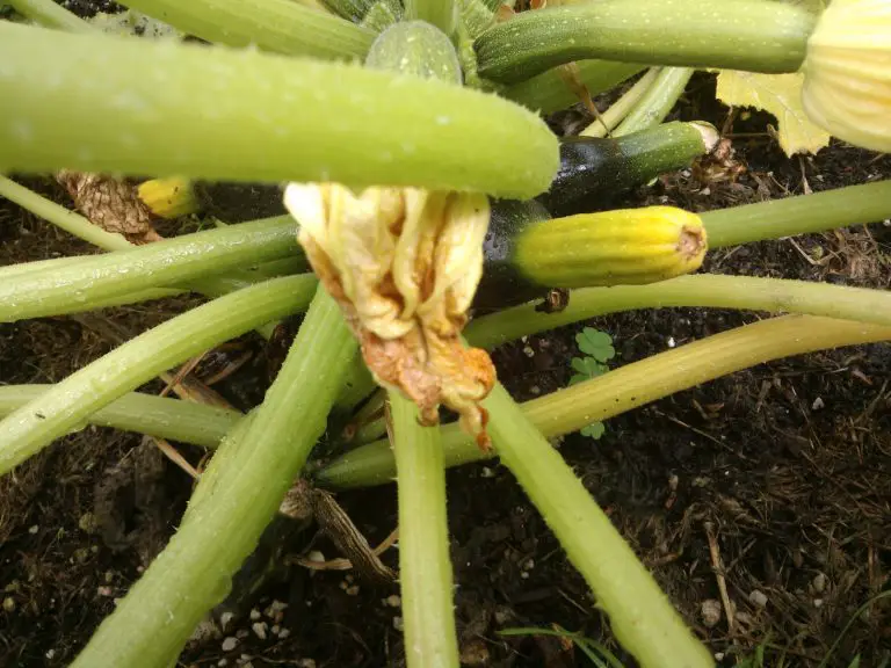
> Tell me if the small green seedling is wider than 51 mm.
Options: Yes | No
No
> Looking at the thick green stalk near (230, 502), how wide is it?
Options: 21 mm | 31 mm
31 mm
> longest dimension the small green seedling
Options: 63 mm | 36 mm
63 mm
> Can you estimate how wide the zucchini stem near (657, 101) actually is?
19 mm
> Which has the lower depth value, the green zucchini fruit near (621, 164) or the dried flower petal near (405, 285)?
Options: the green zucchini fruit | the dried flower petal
the dried flower petal
